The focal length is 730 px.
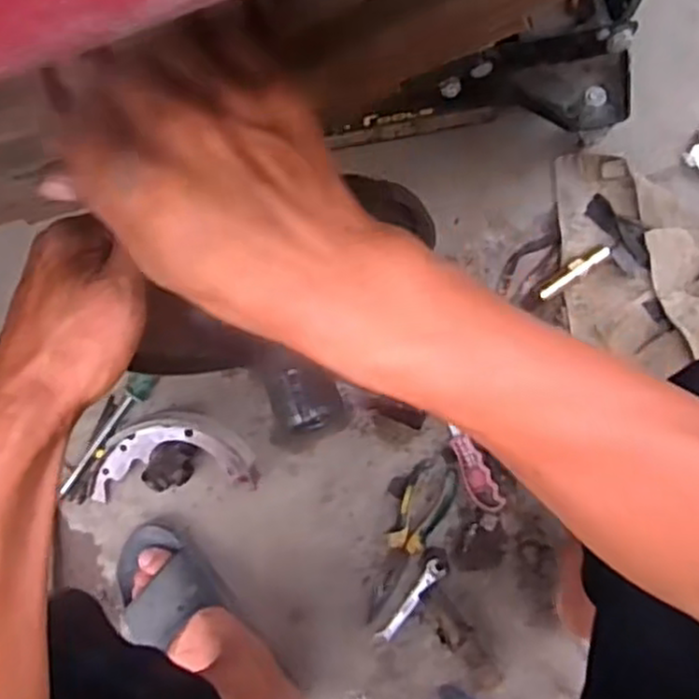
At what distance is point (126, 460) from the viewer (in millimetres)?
863

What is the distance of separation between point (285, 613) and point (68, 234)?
2.041 feet

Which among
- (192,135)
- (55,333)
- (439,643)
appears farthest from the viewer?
(439,643)

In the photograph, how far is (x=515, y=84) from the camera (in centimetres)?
88.8

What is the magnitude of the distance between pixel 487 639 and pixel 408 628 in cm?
9.6

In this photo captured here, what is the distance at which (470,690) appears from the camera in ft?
2.653

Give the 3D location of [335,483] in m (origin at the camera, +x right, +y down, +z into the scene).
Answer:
(-0.018, 0.163, 0.885)

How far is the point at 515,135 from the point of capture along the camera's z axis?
0.938 meters

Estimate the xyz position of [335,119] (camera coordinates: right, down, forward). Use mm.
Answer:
(-17, -284, 901)

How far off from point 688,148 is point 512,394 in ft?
2.653

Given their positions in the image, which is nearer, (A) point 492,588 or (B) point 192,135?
(B) point 192,135

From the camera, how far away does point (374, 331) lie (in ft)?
0.917

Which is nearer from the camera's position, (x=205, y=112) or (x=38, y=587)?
(x=205, y=112)

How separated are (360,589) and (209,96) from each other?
2.273 ft

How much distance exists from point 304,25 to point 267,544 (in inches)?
25.34

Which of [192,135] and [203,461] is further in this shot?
[203,461]

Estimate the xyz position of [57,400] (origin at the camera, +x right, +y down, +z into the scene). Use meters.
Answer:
(-0.137, 0.024, 0.342)

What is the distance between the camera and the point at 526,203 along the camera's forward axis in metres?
0.930

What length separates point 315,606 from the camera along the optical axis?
854mm

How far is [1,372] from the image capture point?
344 mm

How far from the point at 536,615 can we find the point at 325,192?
2.352 feet

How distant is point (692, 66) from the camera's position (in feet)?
3.206

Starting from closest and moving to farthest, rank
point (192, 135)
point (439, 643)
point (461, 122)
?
point (192, 135), point (439, 643), point (461, 122)
